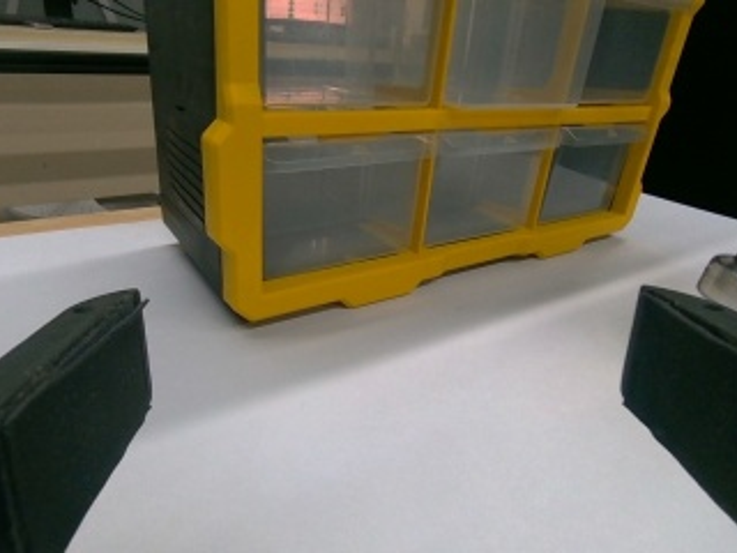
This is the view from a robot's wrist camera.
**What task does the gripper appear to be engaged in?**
Approaching a drawer cabinet

**how far behind the spot at (413, 385), depth-wise, is the spot at (81, 206)?**
103.9 centimeters

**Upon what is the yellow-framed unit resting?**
A white surface

**Check whether the distance from the camera to the spot at (535, 233) exceeds 20 centimeters.**
yes

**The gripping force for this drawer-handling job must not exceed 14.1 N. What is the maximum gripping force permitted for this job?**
The maximum permitted gripping force is 14.1 N.

**the depth at the organizer located at (443, 148)?**
30.7 centimeters

**camera to the spot at (678, 123) distance pls**
102.4 centimeters

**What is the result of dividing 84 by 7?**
Twelve

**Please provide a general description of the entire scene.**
A cabinet with a yellow front frame, dark sides and translucent drawers stands on a white surface. Two dark gripper fingers extend into view from the left and right edges. A small part of a clear or greyish object is visible at the right edge, and the background includes a dark area on the right.

